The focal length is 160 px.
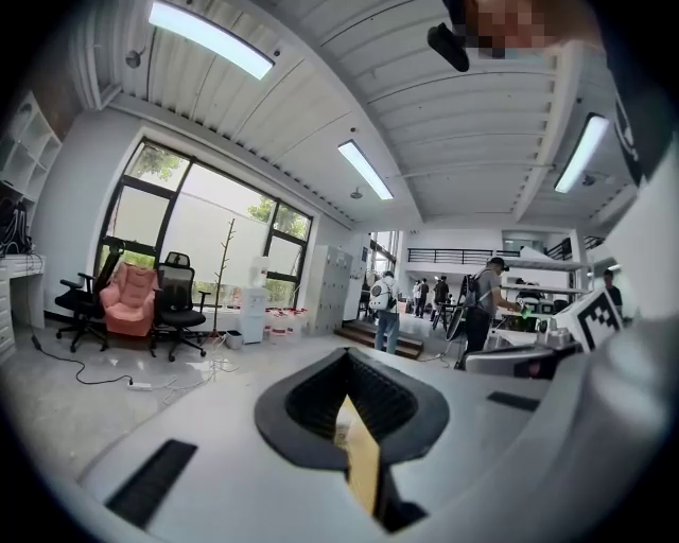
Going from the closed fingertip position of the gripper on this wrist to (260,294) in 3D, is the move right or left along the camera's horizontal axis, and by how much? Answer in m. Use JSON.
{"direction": "left", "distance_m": 1.201}

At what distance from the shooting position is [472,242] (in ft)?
12.830

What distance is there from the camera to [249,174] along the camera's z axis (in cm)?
219.8

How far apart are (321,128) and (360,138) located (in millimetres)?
490

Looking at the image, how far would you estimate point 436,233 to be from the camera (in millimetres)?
4481

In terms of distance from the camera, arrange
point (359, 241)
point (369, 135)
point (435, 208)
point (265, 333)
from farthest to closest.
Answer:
point (359, 241), point (435, 208), point (265, 333), point (369, 135)

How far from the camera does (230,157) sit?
1.879 m

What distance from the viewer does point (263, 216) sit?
110.50 inches

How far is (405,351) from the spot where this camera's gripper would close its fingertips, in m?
3.029

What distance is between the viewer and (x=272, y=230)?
290.7 centimetres

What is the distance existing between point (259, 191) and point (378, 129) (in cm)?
232.1

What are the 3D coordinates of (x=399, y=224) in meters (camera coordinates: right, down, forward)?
(1.362, -1.083, 3.620)

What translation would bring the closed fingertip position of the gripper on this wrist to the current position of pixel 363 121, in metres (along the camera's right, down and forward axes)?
(0.203, -1.551, 1.151)

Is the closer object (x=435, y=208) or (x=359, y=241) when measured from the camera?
(x=435, y=208)

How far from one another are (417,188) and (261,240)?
2971 millimetres

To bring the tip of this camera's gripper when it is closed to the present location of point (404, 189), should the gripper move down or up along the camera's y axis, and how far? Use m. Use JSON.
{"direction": "up", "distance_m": 1.313}

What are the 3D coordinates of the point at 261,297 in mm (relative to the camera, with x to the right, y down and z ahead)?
(-1187, 412, 2180)

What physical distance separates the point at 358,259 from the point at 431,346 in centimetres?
301.6

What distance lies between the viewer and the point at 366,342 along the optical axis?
2911 millimetres

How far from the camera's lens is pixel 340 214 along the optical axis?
3.874 meters

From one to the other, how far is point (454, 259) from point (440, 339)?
2.564 metres

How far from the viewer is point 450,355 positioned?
250.1 centimetres

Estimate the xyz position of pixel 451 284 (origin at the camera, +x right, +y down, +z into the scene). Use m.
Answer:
(3.252, 0.457, 4.222)

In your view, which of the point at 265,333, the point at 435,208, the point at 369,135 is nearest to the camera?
the point at 369,135

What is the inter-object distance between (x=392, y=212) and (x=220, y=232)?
344.8cm

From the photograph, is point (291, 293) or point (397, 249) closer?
point (291, 293)

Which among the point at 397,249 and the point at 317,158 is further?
the point at 397,249
